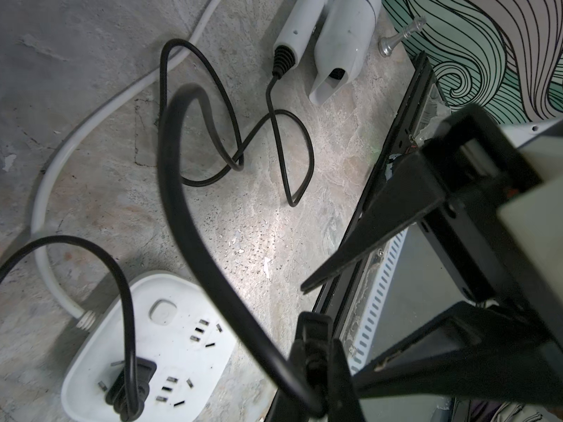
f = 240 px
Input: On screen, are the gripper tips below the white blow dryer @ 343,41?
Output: Yes.
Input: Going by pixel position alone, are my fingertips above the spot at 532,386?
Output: Yes.
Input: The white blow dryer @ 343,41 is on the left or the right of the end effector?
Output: Right.
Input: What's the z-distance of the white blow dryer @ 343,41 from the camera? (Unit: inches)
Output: 10.7 inches.
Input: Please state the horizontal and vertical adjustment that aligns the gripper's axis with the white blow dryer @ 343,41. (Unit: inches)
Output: 1.2 inches right, 5.2 inches up.
